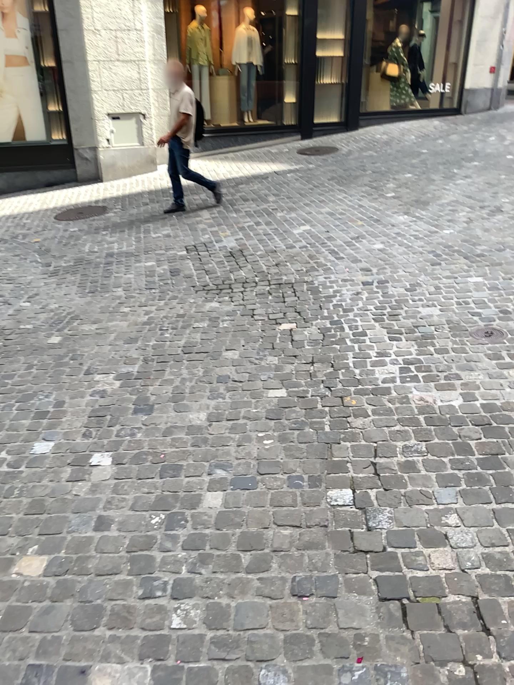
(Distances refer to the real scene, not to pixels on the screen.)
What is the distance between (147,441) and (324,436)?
822mm

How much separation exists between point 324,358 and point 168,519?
1485 millimetres

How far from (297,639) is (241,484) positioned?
747mm

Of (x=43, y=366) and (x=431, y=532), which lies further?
(x=43, y=366)

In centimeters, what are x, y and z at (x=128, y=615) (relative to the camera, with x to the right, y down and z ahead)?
(-39, 87, 176)

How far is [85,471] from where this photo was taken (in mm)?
2479

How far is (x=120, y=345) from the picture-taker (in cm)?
377

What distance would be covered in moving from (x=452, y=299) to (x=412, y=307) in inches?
11.9

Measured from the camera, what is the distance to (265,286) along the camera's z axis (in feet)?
15.2

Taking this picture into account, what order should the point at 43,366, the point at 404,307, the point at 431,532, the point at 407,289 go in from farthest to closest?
the point at 407,289
the point at 404,307
the point at 43,366
the point at 431,532

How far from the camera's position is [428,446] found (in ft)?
8.02

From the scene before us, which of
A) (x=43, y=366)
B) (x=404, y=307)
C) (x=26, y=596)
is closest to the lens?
(x=26, y=596)

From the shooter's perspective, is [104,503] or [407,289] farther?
[407,289]

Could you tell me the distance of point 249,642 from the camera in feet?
5.41

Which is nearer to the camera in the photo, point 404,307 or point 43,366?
point 43,366

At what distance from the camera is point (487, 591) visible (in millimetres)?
1737

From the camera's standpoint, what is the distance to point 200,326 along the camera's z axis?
396 centimetres

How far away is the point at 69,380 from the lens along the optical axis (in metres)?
3.36

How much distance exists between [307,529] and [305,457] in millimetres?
440

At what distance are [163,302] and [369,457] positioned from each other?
8.33 feet

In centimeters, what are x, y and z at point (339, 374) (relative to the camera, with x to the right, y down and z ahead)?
(46, 22, 312)

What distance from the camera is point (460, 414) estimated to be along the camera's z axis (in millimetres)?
2646

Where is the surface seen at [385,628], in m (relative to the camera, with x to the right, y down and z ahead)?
(0.38, 0.85, 1.65)
